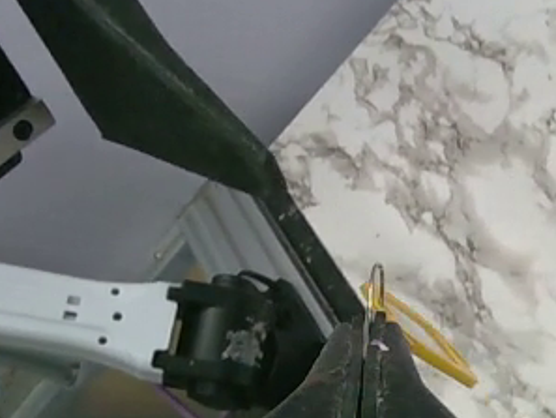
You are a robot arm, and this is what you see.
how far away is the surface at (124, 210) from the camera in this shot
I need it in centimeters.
Maybe 83 centimeters.
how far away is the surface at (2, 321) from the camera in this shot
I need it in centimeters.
Maybe 50 centimeters.
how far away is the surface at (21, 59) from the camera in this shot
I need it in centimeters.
Maybe 69 centimeters.
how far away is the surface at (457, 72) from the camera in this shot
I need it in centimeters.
Maybe 64 centimeters.
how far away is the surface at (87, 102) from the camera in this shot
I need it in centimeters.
Maybe 22 centimeters.
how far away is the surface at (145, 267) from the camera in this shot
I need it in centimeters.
Maybe 86 centimeters.
